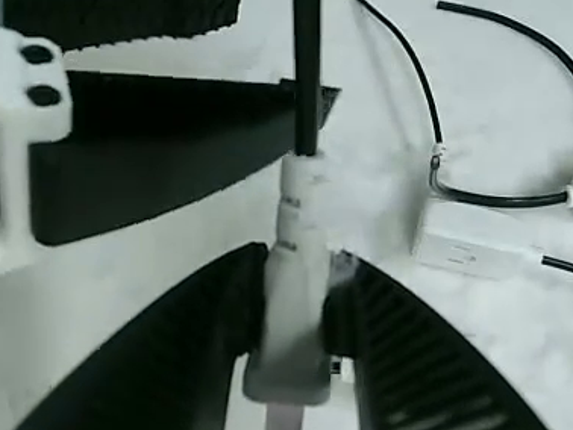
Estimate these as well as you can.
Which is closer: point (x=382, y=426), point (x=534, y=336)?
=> Point (x=382, y=426)
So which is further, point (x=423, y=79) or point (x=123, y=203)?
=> Point (x=423, y=79)
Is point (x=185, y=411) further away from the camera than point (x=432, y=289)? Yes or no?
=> No
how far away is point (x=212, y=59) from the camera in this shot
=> 398 millimeters
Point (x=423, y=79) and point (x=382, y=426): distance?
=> 313 millimeters
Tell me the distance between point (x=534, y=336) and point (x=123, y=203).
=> 226 millimeters
